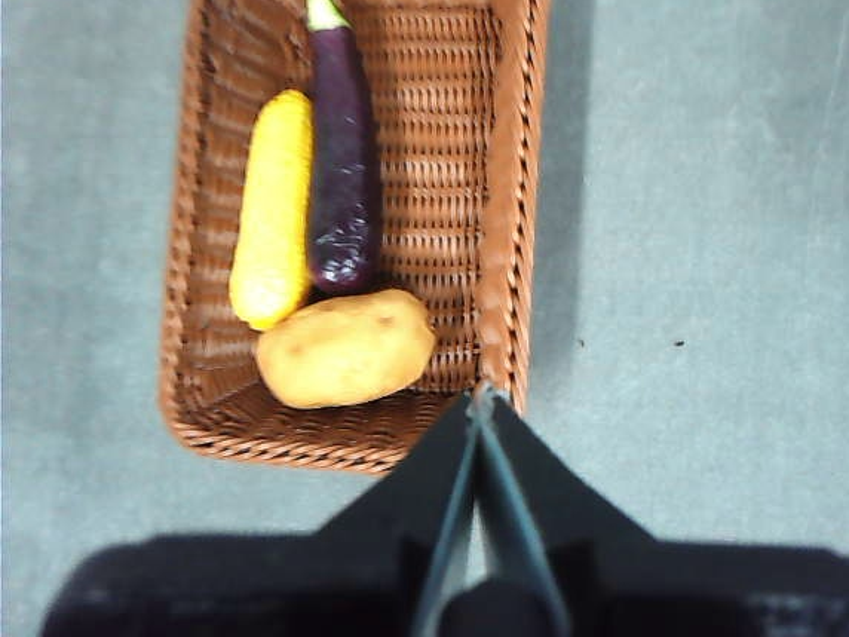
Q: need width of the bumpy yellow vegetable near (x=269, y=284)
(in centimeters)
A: 3.4
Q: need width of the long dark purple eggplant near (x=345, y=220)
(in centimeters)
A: 3.1
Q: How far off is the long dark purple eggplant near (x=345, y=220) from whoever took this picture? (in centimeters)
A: 34.5
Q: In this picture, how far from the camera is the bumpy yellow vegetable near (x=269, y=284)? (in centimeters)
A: 34.6
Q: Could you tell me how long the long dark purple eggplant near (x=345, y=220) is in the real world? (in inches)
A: 5.8
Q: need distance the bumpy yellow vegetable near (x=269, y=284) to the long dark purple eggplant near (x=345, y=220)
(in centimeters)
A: 5.1
